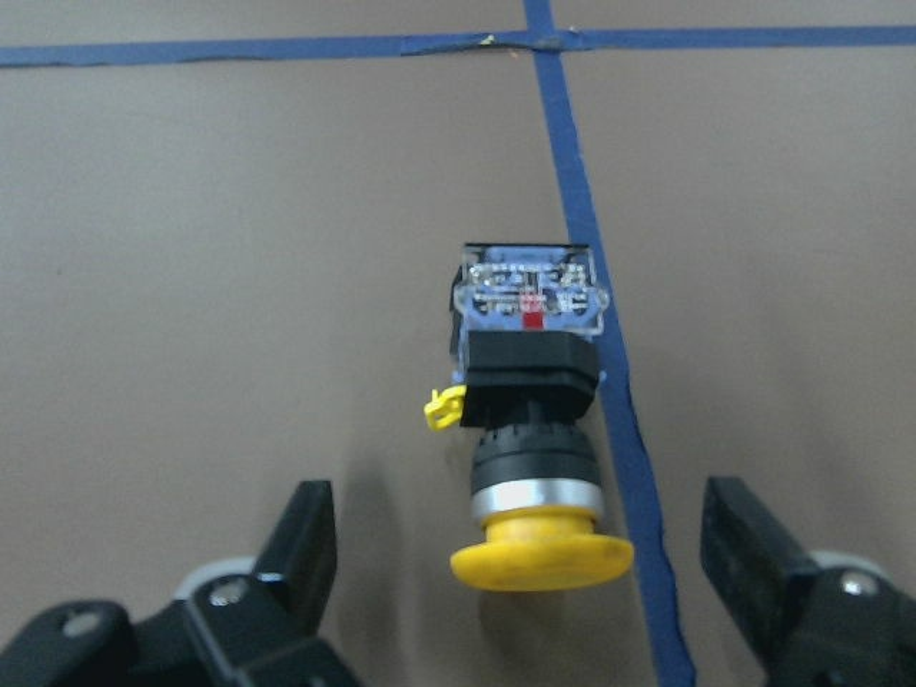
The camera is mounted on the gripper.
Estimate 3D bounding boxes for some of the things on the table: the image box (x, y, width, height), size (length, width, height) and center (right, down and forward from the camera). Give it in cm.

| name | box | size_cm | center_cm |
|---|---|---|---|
| yellow push button switch | [451, 505, 183, 86] | [3.6, 1.5, 3.5] | [1.6, 4.6, 14.5] |

